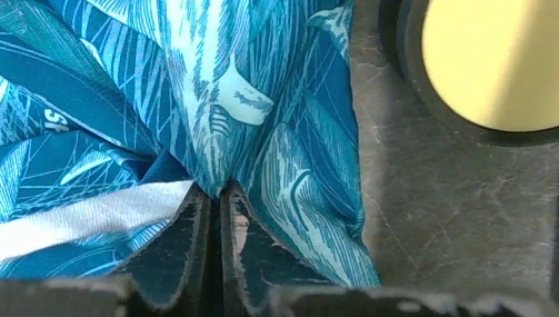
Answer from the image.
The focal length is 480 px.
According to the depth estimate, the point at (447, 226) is 16.9 cm from the camera.
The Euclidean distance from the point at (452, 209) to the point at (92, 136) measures 11.9 cm.
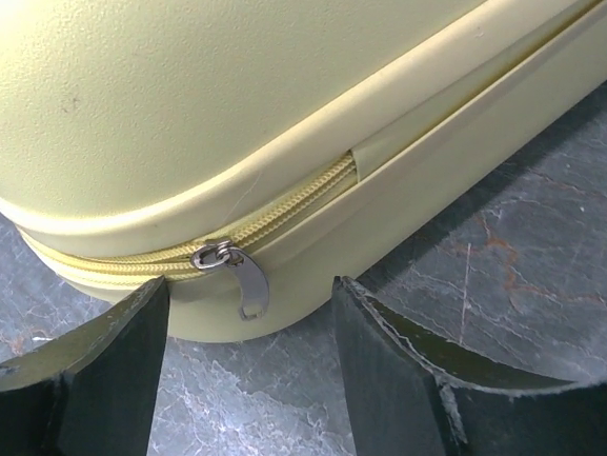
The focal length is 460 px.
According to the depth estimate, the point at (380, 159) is 15.1 cm from the camera.
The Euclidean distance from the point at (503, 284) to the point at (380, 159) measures 12.1 cm.
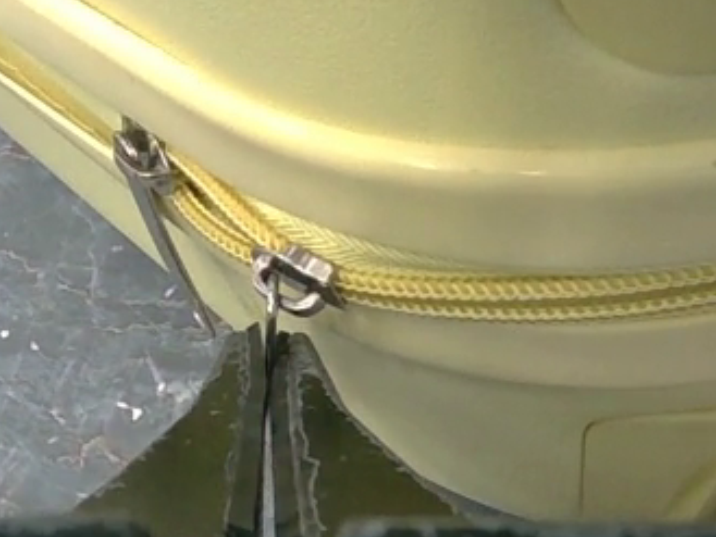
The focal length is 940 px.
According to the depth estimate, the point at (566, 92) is 9.0 cm from the camera.
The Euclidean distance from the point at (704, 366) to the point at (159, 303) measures 20.0 cm.
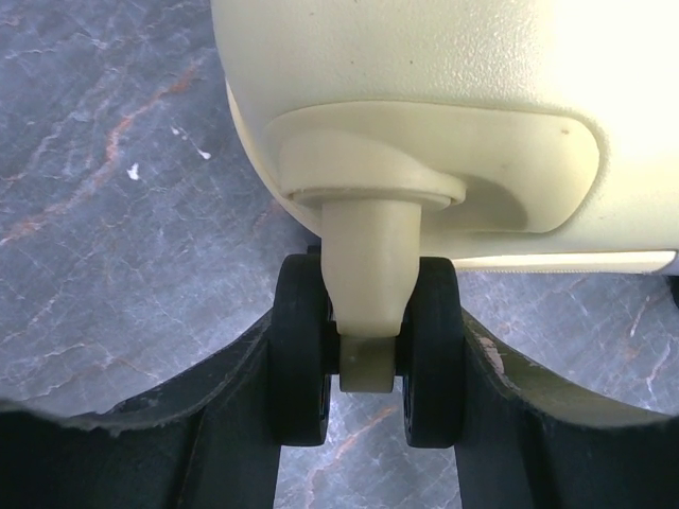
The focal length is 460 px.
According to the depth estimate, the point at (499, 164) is 9.8 cm from the camera.
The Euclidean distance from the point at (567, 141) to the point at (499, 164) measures 1.6 cm.
